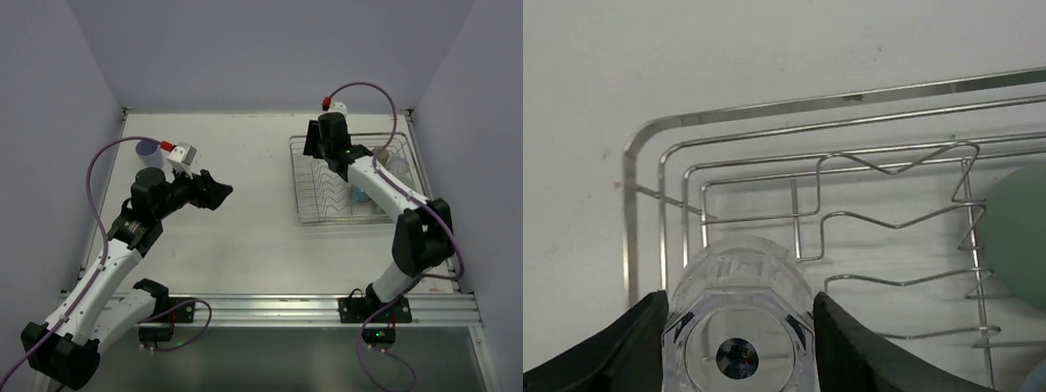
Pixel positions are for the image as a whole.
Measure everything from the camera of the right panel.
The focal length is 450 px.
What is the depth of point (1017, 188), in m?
0.251
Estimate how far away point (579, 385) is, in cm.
7.3
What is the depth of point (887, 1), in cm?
32.8
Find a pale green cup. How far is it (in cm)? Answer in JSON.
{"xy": [1041, 241], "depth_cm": 22.6}
